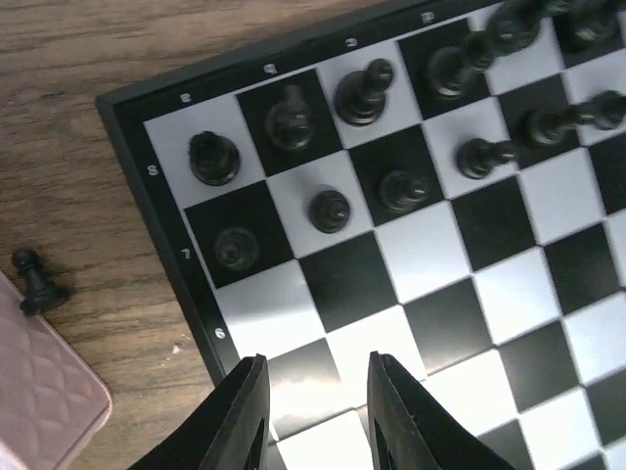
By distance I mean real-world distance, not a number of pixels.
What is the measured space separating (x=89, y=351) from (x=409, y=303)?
0.129 meters

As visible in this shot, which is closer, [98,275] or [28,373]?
[28,373]

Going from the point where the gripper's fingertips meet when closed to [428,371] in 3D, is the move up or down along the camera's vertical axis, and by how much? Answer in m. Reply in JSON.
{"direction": "down", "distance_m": 0.019}

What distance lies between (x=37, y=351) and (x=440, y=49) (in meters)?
0.185

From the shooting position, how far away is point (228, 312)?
14.2cm

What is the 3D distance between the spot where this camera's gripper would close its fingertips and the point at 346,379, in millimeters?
59

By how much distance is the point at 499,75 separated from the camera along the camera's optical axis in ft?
0.488

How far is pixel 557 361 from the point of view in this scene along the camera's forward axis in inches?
6.32

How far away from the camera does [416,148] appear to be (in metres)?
0.146

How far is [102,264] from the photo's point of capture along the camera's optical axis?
0.150 meters

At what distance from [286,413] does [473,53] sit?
5.60 inches

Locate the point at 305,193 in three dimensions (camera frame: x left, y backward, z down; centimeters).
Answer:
(0.4, -14.2, -1.7)

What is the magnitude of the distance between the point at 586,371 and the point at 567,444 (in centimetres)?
3.2

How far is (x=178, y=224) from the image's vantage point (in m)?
0.137

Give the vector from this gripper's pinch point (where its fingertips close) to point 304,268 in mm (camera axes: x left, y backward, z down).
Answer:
(5, -49, -23)

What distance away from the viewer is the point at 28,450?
0.107m

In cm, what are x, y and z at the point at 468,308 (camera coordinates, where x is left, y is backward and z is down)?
(-6.1, -15.4, 2.8)

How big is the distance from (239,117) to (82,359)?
114mm

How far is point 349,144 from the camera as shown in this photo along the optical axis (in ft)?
0.469

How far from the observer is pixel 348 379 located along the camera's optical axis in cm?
14.9

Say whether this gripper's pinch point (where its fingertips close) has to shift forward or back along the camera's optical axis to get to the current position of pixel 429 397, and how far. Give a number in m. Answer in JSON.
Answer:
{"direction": "back", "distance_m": 0.026}

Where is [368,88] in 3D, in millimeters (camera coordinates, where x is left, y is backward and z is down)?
(-16, -118, -46)

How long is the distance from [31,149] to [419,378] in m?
0.174

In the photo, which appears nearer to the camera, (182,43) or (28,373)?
(28,373)
